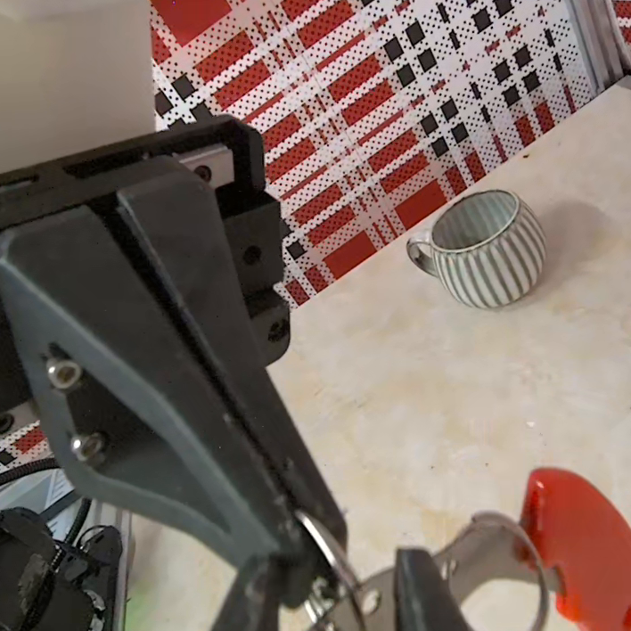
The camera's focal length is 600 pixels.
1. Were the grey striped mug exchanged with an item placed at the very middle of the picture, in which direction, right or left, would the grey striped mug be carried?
left
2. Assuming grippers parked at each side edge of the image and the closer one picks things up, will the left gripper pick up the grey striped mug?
no
